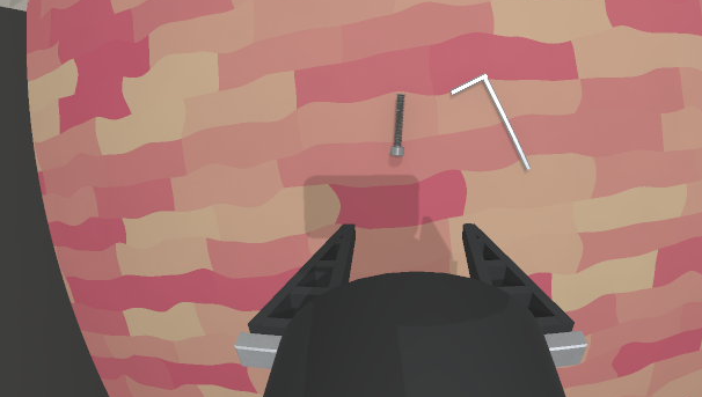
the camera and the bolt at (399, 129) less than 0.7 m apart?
Yes
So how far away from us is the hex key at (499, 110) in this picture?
0.258 m
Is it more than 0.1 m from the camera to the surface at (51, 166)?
Yes
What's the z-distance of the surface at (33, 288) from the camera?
0.436 m
